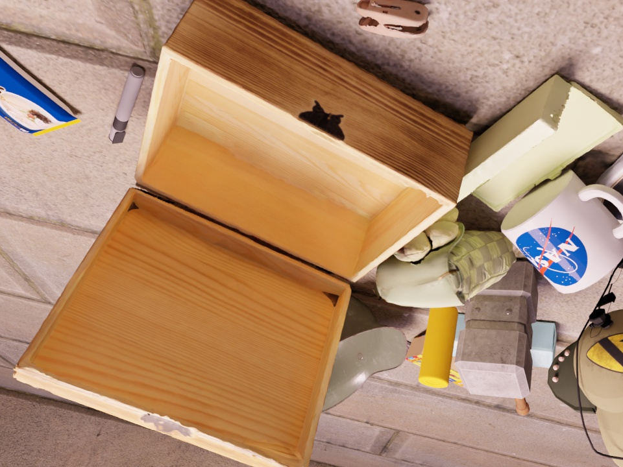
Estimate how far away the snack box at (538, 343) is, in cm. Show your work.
Edges: (455, 334), (556, 345)
Physical span ≈ 16.3 cm
Span in the image = √((556 − 455)² + (345 − 334)²) = 102 px
Focal length ≈ 600 px
Depth = focal length × physical span / span in the image = 600 × 16.3 / 102 = 95.9 cm
